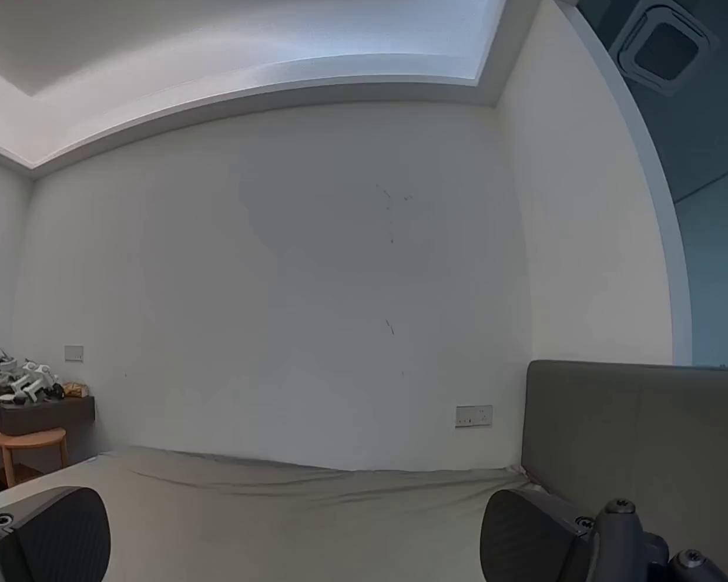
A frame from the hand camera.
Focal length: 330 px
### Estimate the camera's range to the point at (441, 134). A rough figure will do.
~1.6 m

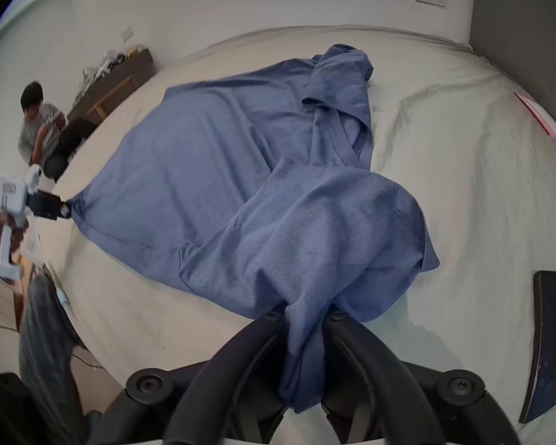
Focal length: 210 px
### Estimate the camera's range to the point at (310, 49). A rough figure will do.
~0.5 m

